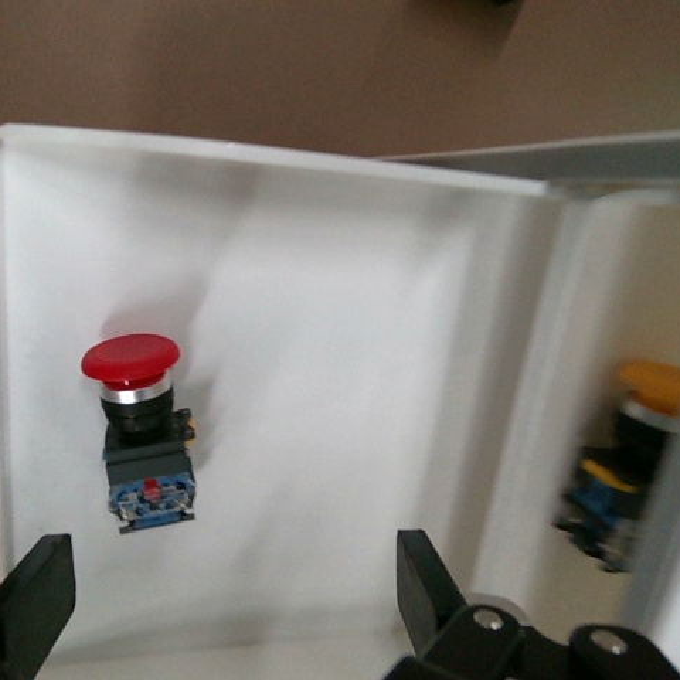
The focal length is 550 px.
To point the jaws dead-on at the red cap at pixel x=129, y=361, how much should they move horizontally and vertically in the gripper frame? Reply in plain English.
Move the gripper 42 millimeters left and 47 millimeters up.

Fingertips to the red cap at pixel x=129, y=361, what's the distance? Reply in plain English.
78 millimeters in a straight line.

